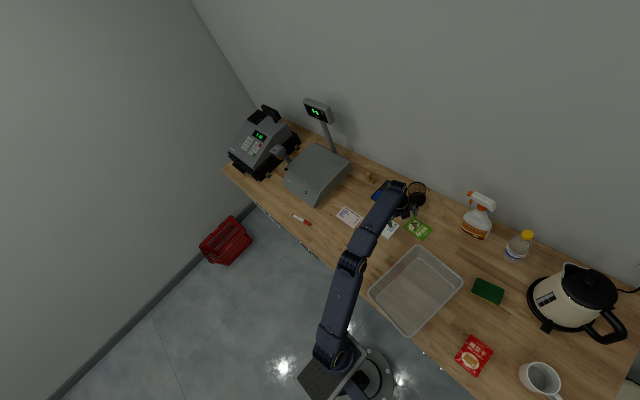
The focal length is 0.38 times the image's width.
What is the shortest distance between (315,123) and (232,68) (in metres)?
0.891

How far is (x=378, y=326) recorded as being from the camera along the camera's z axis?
6.118 ft

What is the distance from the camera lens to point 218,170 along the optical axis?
2.355 m

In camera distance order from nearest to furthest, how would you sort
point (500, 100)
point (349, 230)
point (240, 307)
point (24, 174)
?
point (500, 100) → point (349, 230) → point (24, 174) → point (240, 307)

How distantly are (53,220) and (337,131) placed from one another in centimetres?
193.6

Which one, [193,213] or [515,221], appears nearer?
[515,221]

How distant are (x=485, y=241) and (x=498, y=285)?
18.1cm

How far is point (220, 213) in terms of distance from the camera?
2.593 metres

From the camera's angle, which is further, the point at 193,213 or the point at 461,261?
the point at 193,213

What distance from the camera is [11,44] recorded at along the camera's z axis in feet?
4.186

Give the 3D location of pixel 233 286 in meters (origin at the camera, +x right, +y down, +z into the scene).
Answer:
(-0.798, 0.798, 2.415)

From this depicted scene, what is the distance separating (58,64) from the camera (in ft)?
4.624

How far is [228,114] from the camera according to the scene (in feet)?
7.131

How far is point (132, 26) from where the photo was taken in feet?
5.034

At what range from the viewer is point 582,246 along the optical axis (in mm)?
903

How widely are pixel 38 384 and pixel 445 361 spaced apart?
3186 millimetres

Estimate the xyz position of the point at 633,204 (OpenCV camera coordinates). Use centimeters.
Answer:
(81.9, 1.2, 68.3)

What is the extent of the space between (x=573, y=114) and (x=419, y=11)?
46.2cm

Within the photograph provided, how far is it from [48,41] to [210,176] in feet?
4.034

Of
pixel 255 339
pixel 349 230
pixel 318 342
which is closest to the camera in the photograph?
pixel 318 342

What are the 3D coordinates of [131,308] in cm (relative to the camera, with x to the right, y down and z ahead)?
(-174.4, 100.4, 242.0)

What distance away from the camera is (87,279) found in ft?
6.676

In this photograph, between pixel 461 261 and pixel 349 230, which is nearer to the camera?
pixel 461 261
